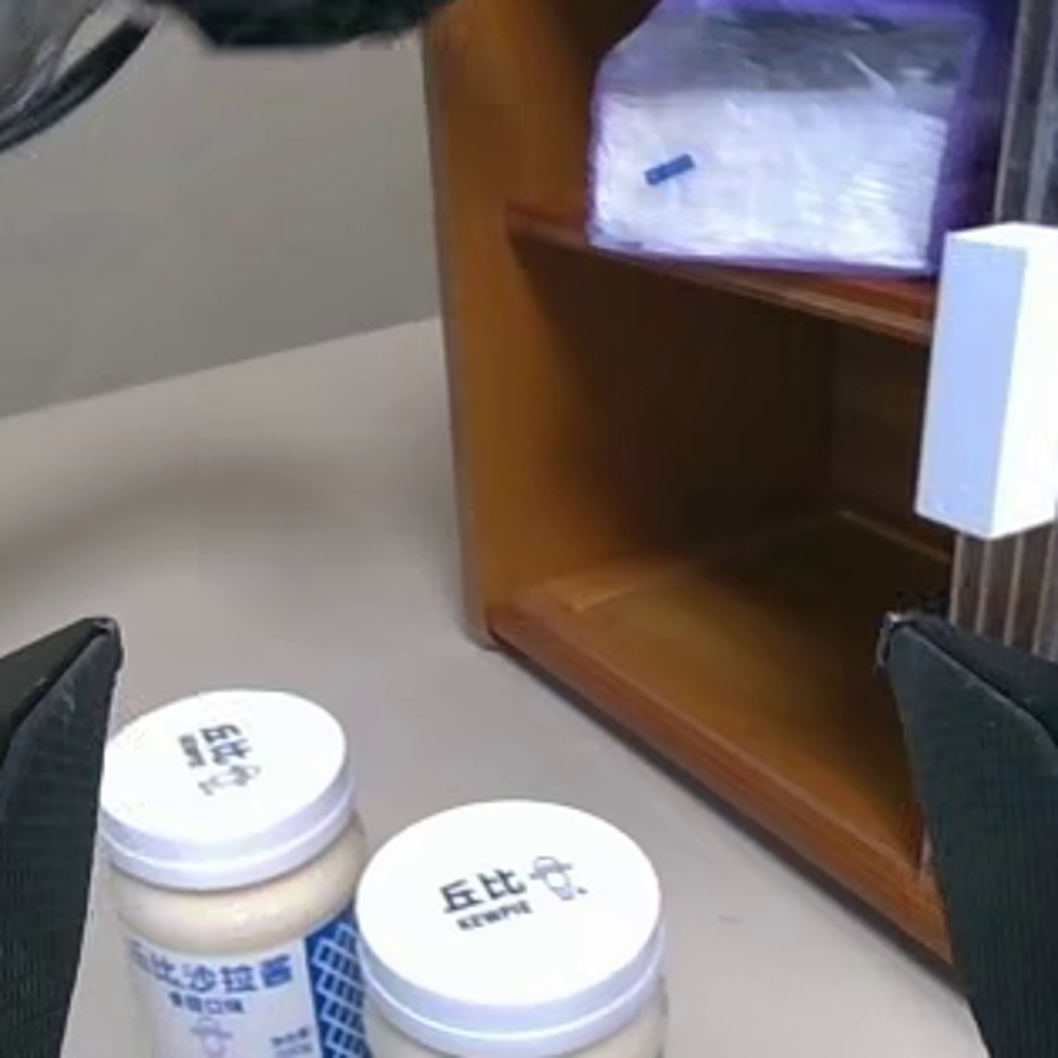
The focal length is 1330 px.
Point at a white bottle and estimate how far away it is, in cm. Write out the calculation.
Location: (505, 915)
Endpoints: (371, 1030), (663, 1020)
Span in pixels = sqrt((663 - 371)^2 + (1030 - 1020)^2) = 292 px
Real span: about 5.2 cm
Depth = focal length * real span / span in pixels = 1330 * 5.2 / 292 = 23.7 cm
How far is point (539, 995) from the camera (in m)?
0.22
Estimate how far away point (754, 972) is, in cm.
33.7
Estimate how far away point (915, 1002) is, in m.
0.32
